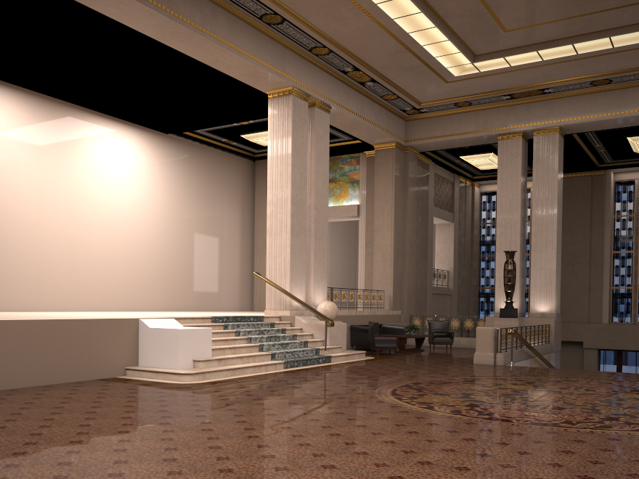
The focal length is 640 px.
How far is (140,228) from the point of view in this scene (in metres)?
18.7

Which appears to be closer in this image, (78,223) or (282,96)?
(282,96)

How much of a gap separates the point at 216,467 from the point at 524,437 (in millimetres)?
3010

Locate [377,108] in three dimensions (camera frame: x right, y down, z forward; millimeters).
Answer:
(1702, -3782, 19246)

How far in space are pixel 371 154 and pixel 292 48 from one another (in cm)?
684

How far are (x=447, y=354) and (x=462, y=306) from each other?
9451 mm

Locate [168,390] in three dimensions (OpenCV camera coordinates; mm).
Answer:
(-2136, 2126, 8869)

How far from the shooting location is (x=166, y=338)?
10.4m

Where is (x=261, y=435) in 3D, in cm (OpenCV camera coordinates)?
(-54, 184, 584)

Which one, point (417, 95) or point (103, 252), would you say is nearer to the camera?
point (103, 252)

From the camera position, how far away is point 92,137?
1749 cm

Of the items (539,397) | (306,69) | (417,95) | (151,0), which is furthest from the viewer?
(417,95)

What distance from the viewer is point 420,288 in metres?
21.9

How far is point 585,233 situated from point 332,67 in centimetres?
1287

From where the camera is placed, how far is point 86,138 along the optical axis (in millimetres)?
17324

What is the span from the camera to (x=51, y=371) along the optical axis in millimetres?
9303

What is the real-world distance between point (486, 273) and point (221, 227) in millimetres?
11498

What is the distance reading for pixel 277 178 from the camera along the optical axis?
15596 millimetres

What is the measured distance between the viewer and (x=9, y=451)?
16.6 feet

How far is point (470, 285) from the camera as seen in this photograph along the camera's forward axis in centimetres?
2627

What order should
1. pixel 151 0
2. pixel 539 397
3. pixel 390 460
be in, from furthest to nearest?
1. pixel 151 0
2. pixel 539 397
3. pixel 390 460

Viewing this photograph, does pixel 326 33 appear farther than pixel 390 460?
Yes

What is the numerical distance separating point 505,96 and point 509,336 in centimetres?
772
